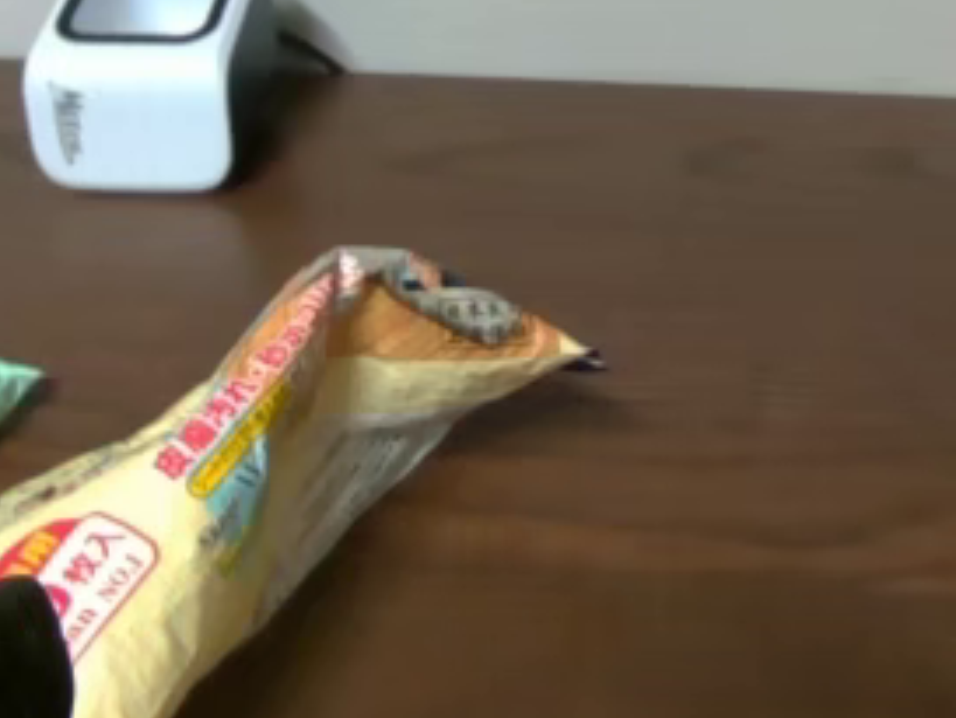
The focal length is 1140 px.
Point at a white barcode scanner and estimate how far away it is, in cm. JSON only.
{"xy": [155, 43], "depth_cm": 47.8}
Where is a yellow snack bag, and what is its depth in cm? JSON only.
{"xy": [169, 534], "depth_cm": 23.5}
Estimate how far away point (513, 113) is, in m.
0.578
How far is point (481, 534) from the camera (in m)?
0.331
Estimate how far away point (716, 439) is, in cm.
36.8
